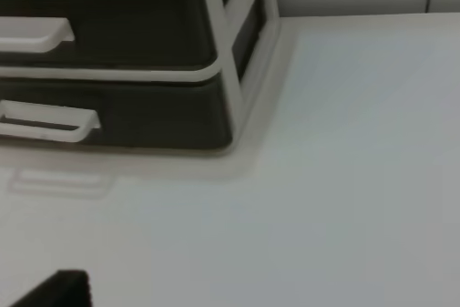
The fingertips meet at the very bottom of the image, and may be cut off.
the white handle @ (84, 118) fingertip range ... 43.4 centimetres
